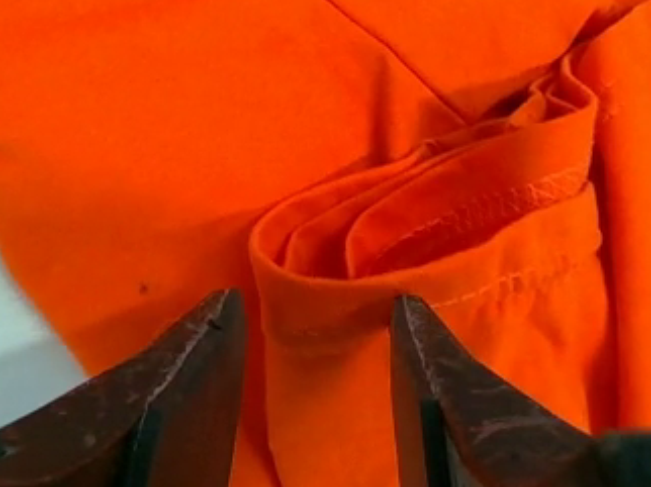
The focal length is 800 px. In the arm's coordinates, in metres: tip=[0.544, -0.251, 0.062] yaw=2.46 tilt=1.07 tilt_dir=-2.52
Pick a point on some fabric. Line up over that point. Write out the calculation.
Fabric: pixel (328, 25)
Where the gripper would land: (302, 313)
Gap right in the image ≈ 0.010 m
Gap up in the image ≈ 0.064 m
Image right, in the arm's axes = (cos(yaw), sin(yaw)) = (cos(2.46), sin(2.46)) = (-0.777, 0.630)
Image up, in the arm's axes = (-sin(yaw), cos(yaw)) = (-0.630, -0.777)
Move = gap right × image right + gap up × image up = 0.010 × (-0.777, 0.630) + 0.064 × (-0.630, -0.777) = (-0.048, -0.043) m
Target = tip + move = (0.544, -0.251) + (-0.048, -0.043) = (0.496, -0.294) m
Distance to move = √((-0.048)² + (-0.043)²) = 0.064 m
Already lined up (within 0.02 m)? 0.064 ≥ 0.02, so no
